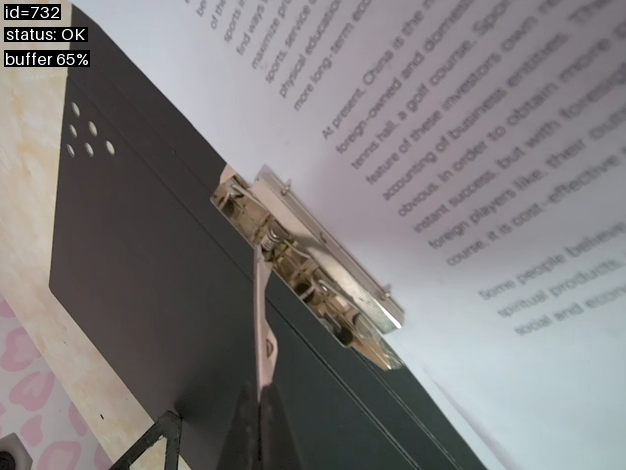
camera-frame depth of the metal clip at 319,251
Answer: It's roughly 11.9cm from the lens.
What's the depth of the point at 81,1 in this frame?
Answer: Depth: 12.7cm.
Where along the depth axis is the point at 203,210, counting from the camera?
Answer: I'd say 14.6cm.
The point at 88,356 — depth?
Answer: The camera is 32.0cm from the point at 88,356.
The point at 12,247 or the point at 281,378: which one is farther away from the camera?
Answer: The more distant is the point at 12,247.
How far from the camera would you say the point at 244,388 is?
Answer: 19.5cm.
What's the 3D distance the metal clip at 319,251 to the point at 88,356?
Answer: Best guess: 33.2cm.
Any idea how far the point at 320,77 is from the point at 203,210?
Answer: I'd say 7.9cm.
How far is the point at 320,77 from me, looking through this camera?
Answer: I'd say 9.7cm.
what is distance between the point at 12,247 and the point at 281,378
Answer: Close to 33.6cm.
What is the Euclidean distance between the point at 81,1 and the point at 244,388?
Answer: Straight line: 20.4cm.
